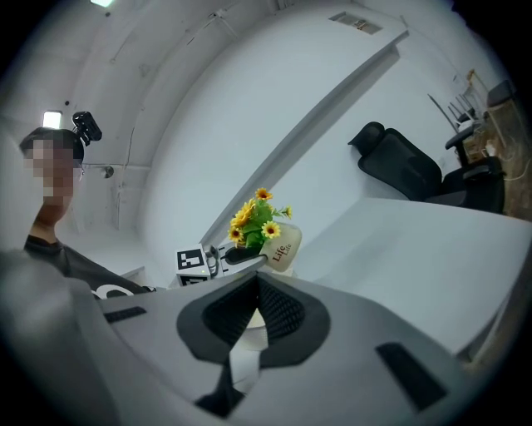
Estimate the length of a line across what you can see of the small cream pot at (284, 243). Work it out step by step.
Actual span: about 6.8 cm
Edge pixels: (268, 239), (296, 253)
Span in the image = sqrt((296 - 268)^2 + (253 - 239)^2) = 31 px
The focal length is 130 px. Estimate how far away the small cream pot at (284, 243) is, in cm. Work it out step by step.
Distance = focal length * actual span / span in the image = 130 * 6.8 / 31 = 28.5 cm
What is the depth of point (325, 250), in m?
0.626
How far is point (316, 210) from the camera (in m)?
0.906
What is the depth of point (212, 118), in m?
0.976
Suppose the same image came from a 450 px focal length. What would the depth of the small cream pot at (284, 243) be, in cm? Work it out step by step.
Distance = focal length * actual span / span in the image = 450 * 6.8 / 31 = 98.7 cm
